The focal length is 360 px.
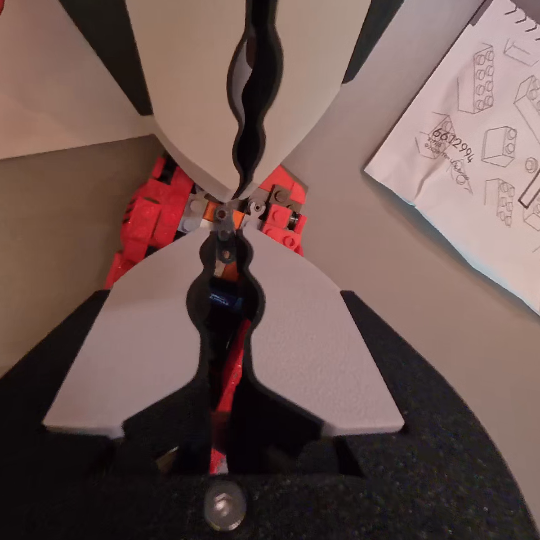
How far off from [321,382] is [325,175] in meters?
0.115

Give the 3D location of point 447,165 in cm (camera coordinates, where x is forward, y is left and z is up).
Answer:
(17.0, -7.7, 4.7)

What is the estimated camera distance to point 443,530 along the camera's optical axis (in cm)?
5.2

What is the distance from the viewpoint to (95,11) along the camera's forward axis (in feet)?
0.223

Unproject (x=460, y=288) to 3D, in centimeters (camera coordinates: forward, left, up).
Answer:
(19.3, -9.3, -0.9)

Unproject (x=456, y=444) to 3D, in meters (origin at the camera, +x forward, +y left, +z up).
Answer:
(0.066, -0.030, -0.029)

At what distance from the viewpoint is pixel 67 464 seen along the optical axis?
5.6cm

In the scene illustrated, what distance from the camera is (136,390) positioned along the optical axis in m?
0.068

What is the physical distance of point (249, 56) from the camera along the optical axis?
0.134 meters

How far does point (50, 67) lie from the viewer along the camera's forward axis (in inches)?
5.25

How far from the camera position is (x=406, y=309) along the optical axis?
18.9cm

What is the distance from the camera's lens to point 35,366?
0.230 feet

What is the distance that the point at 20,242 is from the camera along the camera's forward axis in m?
0.145

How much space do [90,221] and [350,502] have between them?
142 mm

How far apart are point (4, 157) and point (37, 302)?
6.4 cm
